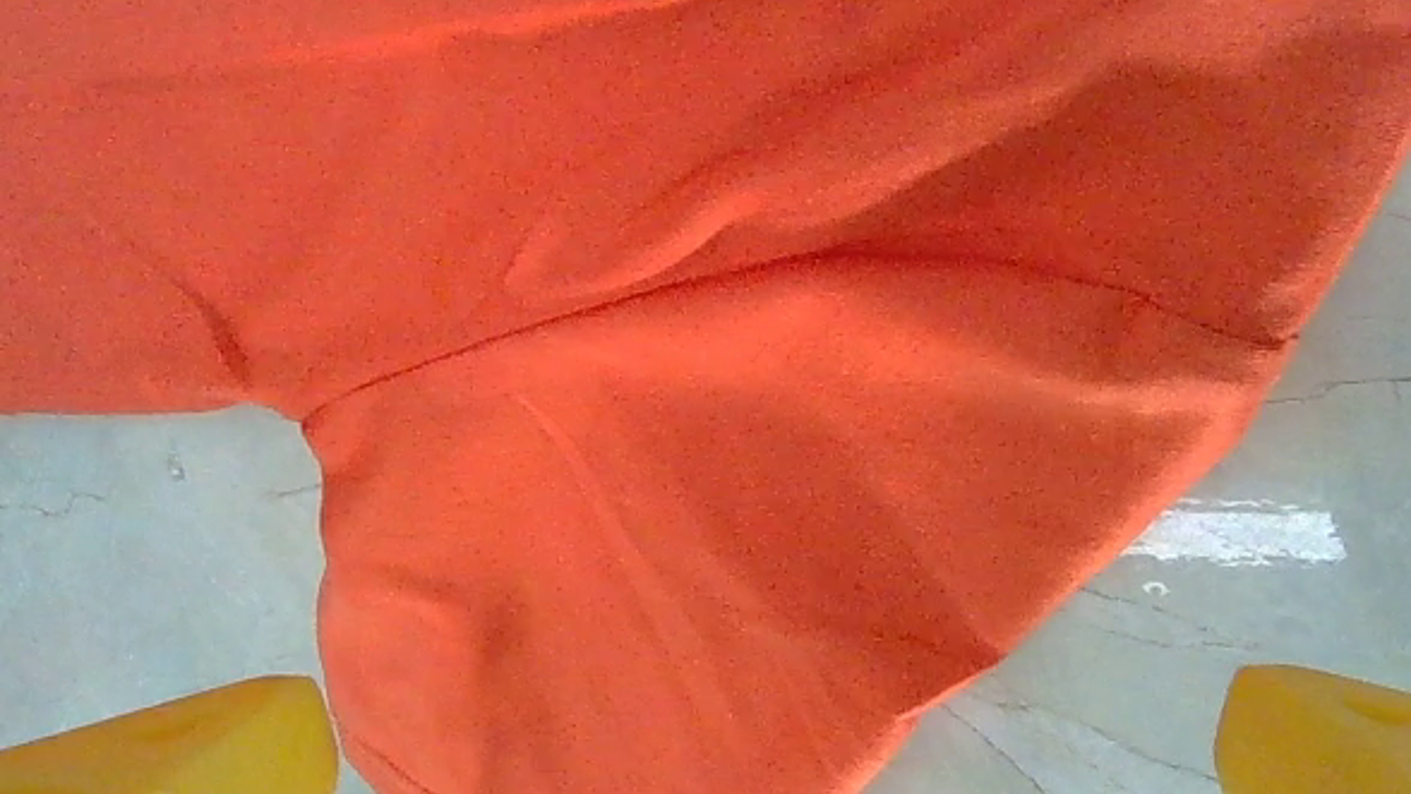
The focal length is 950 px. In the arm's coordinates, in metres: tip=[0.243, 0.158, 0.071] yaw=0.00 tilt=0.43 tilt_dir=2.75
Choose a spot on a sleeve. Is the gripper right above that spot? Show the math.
Sleeve: at (675, 677)
Going straight down, the gripper lands at: (917, 492)
Offset right in the picture ≈ -0.044 m
Offset up in the picture ≈ -0.045 m
Picture right, in the arm's axes = (cos(yaw), sin(yaw)) = (cos(0.00), sin(0.00)) = (1.000, 0.000)
Picture up, in the arm's axes = (-sin(yaw), cos(yaw)) = (0.000, 1.000)
Move = offset right * picture right + offset up * picture up = -0.044 * (1.000, 0.000) + (-0.045) * (0.000, 1.000) = (-0.044, -0.045) m
New position = tip + move = (0.243, 0.158) + (-0.044, -0.045) = (0.199, 0.113) m
Distance to move = sqrt((-0.044)^2 + (-0.045)^2) = 0.063 m
Lined up (within 0.02 m)? 0.063 >= 0.02, so no
